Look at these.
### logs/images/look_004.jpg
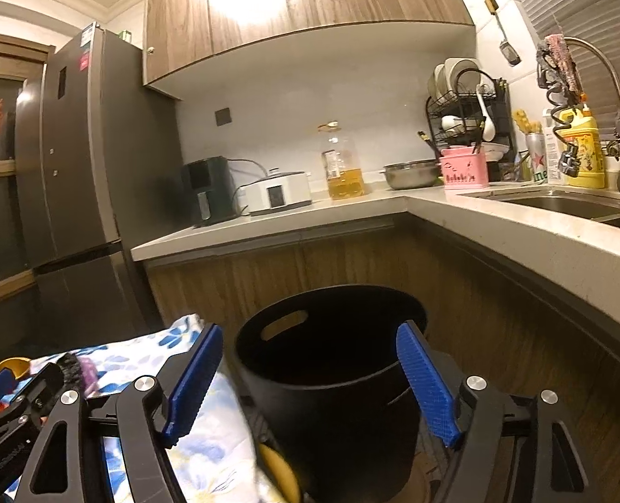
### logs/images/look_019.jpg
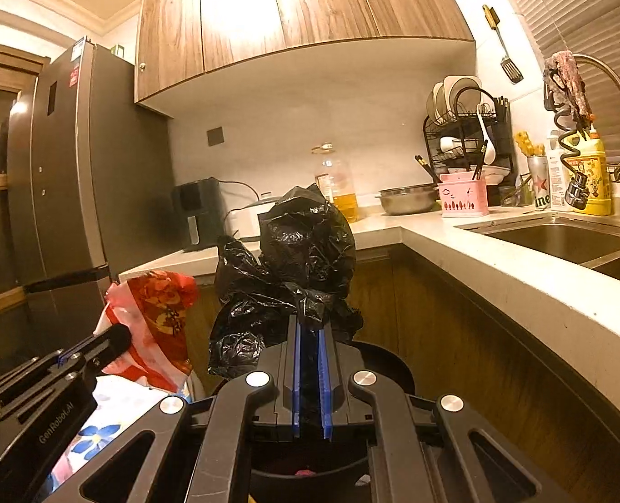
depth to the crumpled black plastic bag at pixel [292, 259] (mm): 130
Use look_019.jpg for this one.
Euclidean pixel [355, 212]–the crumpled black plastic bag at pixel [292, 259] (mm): 1039
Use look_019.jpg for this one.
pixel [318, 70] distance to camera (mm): 1119
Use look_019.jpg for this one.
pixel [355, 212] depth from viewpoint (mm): 1137
